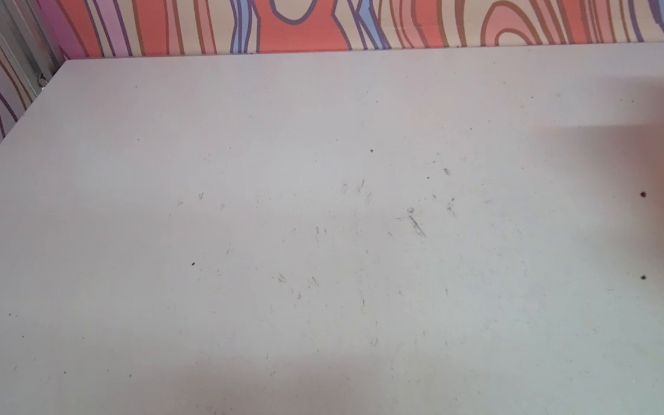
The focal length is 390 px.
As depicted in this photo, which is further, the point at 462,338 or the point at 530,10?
the point at 530,10

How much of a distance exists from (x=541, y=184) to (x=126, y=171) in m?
0.282

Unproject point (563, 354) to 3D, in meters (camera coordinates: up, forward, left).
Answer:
(-0.066, 0.187, -0.108)

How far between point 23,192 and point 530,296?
32.4 centimetres

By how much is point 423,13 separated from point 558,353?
0.329 m

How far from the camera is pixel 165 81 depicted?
1.170ft

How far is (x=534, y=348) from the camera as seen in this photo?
189 millimetres

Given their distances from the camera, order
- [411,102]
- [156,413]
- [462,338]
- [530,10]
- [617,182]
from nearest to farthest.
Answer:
[156,413], [462,338], [617,182], [411,102], [530,10]

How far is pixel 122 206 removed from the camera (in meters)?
0.252

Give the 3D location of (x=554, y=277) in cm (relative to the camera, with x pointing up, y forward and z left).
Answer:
(-3.6, 21.7, -11.8)

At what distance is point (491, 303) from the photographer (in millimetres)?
206

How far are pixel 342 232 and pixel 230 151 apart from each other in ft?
0.360

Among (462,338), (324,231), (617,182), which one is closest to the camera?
(462,338)

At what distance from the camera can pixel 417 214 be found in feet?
0.814

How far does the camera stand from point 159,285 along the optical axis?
0.210 m

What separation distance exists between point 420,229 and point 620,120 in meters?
0.189

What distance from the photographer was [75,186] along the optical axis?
0.866 ft

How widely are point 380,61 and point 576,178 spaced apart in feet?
0.620

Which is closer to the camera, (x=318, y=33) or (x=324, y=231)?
(x=324, y=231)

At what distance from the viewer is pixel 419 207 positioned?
252mm

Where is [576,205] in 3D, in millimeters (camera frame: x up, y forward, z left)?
(-1, 254, -149)

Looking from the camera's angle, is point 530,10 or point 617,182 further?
point 530,10

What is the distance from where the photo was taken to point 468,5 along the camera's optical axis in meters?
0.410
